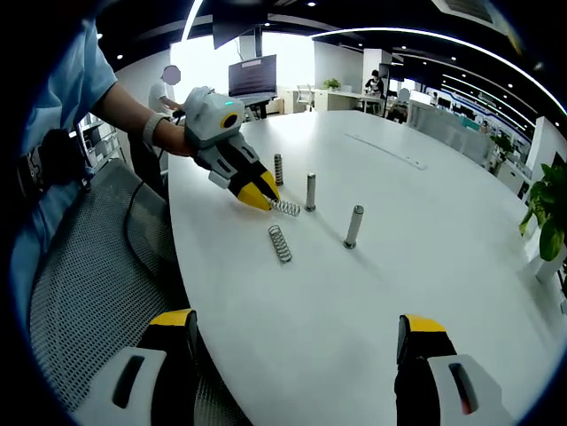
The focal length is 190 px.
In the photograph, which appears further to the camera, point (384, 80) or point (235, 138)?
point (384, 80)

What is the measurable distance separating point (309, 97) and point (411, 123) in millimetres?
2993

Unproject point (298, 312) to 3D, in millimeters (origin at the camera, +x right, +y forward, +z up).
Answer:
(6, 170, -85)

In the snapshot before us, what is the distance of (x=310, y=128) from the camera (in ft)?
2.111

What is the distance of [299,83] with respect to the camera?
363.6 centimetres

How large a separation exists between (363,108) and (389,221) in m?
3.986

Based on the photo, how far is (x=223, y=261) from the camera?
0.217 m

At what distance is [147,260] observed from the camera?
20.1 centimetres

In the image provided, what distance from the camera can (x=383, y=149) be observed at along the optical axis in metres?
0.493

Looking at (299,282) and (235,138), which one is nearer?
(299,282)

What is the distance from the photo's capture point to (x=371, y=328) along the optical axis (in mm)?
152

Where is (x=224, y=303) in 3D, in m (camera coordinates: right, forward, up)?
(-0.071, 0.176, -0.081)

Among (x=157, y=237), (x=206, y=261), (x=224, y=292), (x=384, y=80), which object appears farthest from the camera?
(x=384, y=80)

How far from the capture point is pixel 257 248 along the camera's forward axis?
23.2 cm

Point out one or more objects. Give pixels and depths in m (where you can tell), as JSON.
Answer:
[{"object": "spring", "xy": [286, 209], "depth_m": 0.268}, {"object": "grey mesh chair", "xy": [89, 311]}]

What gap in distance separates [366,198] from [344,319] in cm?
21.2

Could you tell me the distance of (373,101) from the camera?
286.8cm

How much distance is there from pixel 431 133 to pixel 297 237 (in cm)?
110.9
